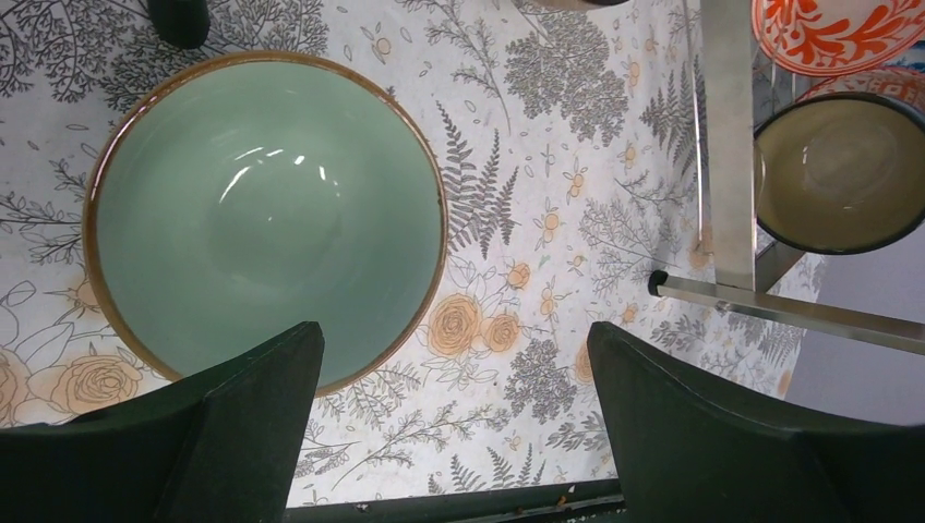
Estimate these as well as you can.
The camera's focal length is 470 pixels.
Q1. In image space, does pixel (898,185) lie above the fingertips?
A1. Yes.

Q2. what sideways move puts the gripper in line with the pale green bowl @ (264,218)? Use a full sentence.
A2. The sideways correction needed to align the end effector with the pale green bowl @ (264,218) is 8.0 centimetres left.

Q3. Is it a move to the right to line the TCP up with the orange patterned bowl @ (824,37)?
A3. Yes

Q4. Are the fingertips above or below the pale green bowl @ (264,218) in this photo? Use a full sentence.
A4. In the photo, the fingertips are below the pale green bowl @ (264,218).

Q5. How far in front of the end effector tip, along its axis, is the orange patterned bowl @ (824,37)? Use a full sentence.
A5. The approach-axis offset between the TCP and the orange patterned bowl @ (824,37) is 29.4 centimetres.

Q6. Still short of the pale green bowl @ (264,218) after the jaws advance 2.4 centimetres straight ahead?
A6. Yes

